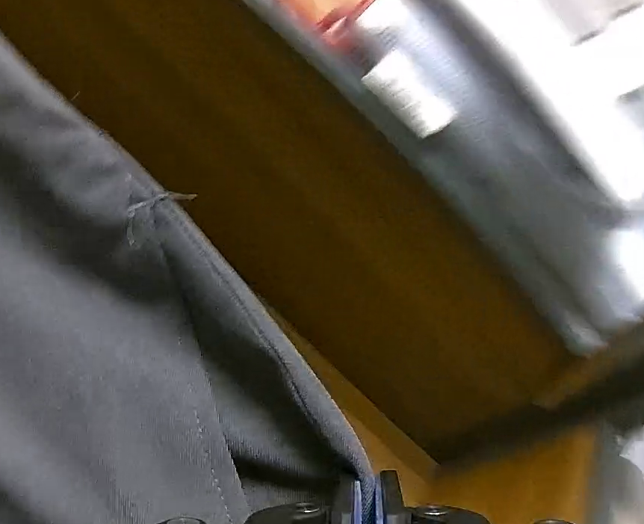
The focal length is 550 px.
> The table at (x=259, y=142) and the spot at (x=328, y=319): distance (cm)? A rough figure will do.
Roughly 11 cm.
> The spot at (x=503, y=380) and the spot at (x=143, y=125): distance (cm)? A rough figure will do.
Roughly 24 cm.
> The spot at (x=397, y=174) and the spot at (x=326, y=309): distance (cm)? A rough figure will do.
Roughly 9 cm.
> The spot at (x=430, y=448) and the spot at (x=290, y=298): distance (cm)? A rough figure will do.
Roughly 13 cm.
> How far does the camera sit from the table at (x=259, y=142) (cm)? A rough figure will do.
It's 28 cm away.
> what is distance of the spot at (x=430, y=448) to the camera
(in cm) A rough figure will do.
Around 33 cm.
